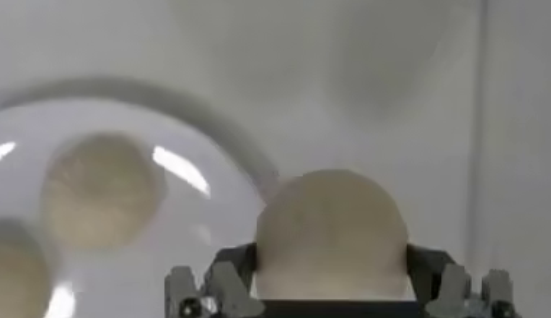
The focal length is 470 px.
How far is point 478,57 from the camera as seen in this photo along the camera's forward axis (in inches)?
19.49

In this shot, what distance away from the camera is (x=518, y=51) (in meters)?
0.506

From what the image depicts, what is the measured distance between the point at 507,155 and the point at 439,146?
3.21 inches

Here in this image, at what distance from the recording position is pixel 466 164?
0.484 metres

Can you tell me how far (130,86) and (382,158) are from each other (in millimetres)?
247

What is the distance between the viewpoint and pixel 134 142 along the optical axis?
40.9 cm

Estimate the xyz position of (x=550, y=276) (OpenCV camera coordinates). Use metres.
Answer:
(0.301, 0.128, 0.498)

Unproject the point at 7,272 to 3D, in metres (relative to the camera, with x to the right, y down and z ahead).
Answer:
(-0.212, 0.090, 0.393)

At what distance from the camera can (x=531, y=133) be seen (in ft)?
1.650

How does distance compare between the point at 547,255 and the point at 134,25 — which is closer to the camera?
the point at 134,25

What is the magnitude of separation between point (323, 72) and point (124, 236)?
0.235 meters

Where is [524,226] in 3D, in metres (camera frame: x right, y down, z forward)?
(0.270, 0.072, 0.494)

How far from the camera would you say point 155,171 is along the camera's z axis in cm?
41.0

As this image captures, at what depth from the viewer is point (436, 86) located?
48.4cm

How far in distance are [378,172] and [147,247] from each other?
8.90 inches

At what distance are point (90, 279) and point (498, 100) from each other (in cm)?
43.8

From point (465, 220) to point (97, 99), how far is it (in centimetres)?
37.3

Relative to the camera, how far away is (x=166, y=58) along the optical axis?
0.432 meters

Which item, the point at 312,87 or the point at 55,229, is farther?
the point at 312,87

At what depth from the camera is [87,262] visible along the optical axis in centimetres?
40.6
